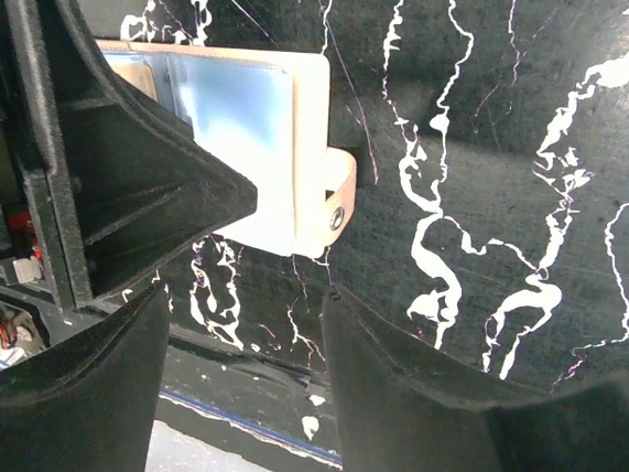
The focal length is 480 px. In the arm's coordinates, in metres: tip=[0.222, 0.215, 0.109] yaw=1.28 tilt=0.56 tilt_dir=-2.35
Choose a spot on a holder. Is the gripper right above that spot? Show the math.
Holder: at (311, 148)
Going straight down, the gripper lands at: (341, 168)
Error right in the picture ≈ -0.015 m
Error up in the picture ≈ 0.007 m
Picture right, in the arm's axes = (cos(yaw), sin(yaw)) = (cos(1.28), sin(1.28)) = (0.287, 0.958)
Picture up, in the arm's axes = (-sin(yaw), cos(yaw)) = (-0.958, 0.287)
Move = error right × picture right + error up × picture up = -0.015 × (0.287, 0.958) + 0.007 × (-0.958, 0.287) = (-0.011, -0.012) m
New position = tip + move = (0.222, 0.215) + (-0.011, -0.012) = (0.211, 0.203) m
Length of the move = √((-0.011)² + (-0.012)²) = 0.016 m
Lined up (within 0.02 m)? 0.016 < 0.02, so yes
